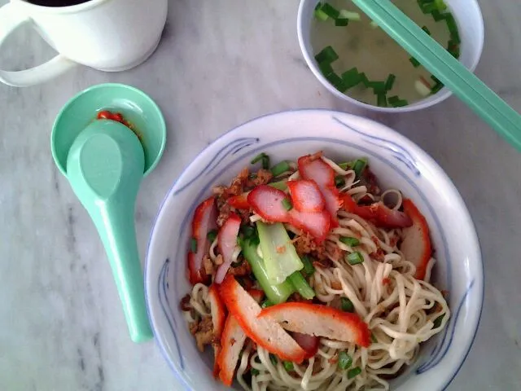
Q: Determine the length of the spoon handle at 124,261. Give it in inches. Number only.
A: 3.5
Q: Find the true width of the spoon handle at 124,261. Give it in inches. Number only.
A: 0.7
